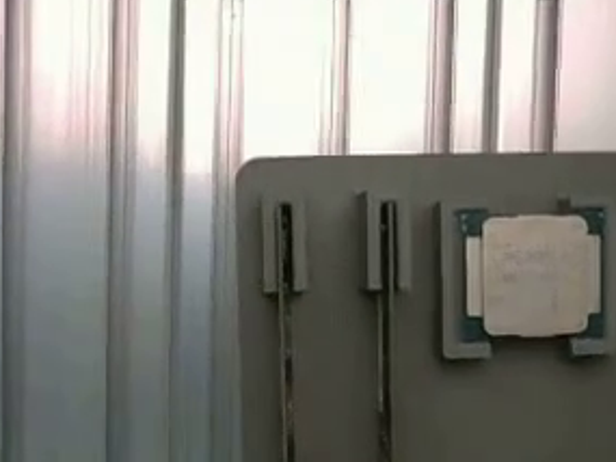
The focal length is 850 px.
camera-to-point at column 511, row 324 distance: 11.9 inches.
camera depth of the point at column 27, row 251: 12.3 inches.
distance from camera to the point at column 243, row 52: 12.8 inches.
spatial distance the point at column 27, row 251 to the point at column 273, row 456: 4.7 inches.
